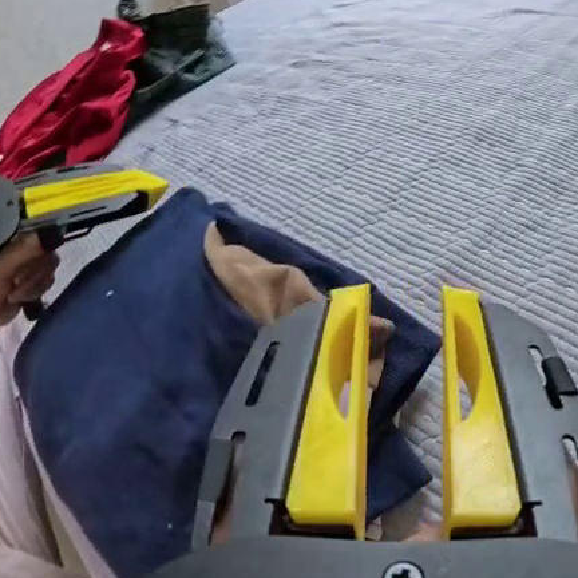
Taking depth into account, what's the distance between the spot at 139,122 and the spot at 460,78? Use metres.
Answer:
~0.535 metres
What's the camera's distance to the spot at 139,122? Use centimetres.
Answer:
About 62.7 centimetres.
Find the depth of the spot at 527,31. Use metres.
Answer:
The depth is 0.458 metres.
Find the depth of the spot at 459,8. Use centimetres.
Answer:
It's 58.6 centimetres away.
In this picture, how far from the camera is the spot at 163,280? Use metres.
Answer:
Approximately 0.278 metres.
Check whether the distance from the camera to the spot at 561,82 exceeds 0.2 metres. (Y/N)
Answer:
Y
